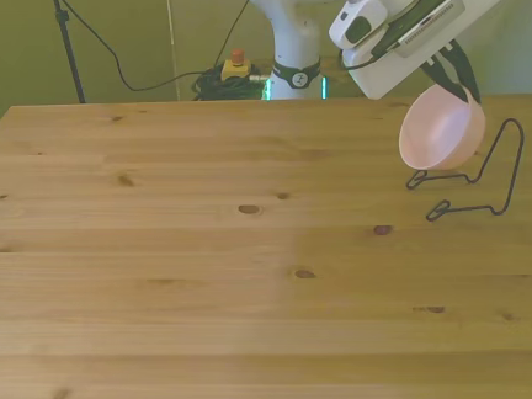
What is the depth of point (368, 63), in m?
0.602
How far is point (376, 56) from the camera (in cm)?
59.9
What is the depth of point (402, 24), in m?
0.572
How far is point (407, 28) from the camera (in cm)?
58.6
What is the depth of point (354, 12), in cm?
57.5
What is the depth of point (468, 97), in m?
0.624
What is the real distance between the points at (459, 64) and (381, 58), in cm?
10.2
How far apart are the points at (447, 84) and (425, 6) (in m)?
0.106
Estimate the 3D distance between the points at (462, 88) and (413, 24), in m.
0.111
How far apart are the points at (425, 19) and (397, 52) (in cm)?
4.9
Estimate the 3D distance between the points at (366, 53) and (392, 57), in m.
0.033
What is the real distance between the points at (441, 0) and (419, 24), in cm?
3.5
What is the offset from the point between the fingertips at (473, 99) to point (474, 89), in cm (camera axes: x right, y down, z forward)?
-0.7, -1.1, -1.7
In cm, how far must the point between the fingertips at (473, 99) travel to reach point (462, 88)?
3.1
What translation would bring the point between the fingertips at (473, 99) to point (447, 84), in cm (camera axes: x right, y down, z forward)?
-4.2, -1.7, -1.9
